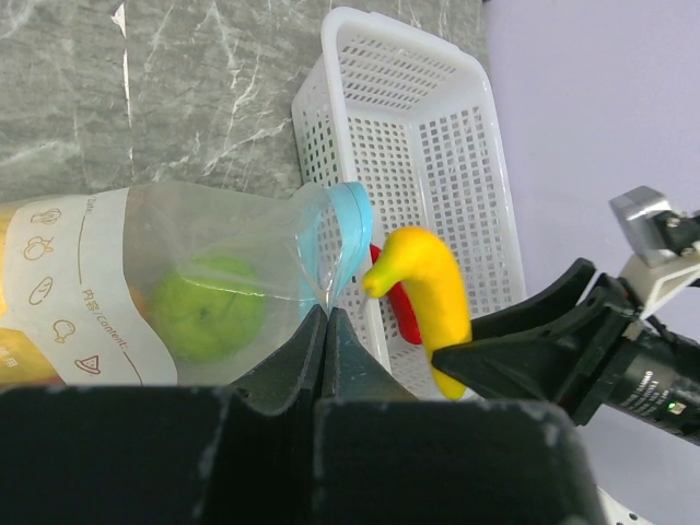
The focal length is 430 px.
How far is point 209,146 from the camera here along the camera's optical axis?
36.5 centimetres

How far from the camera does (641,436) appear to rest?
0.654 m

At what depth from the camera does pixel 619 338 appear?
24.5 centimetres

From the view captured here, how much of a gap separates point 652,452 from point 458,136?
56.4 centimetres

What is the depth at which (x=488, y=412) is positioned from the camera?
0.107 feet

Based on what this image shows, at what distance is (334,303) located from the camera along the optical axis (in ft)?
0.456

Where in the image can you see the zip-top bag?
[220, 246]

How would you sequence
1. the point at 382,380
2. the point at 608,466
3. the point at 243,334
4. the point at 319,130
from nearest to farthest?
1. the point at 382,380
2. the point at 243,334
3. the point at 319,130
4. the point at 608,466

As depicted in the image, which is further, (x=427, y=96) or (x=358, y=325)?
(x=427, y=96)

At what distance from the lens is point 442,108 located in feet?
1.723

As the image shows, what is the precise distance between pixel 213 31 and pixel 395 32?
0.163 meters

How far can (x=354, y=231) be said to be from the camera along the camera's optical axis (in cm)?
13.9

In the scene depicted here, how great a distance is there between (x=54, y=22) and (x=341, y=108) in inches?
8.20

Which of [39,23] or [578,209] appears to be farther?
[578,209]

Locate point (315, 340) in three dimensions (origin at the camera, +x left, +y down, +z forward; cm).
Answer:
(0.8, 1.9, 10.9)

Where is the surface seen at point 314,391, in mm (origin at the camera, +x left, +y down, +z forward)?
(6, 24, 81)

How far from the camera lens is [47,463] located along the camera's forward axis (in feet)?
0.099

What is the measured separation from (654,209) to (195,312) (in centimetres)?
26.3
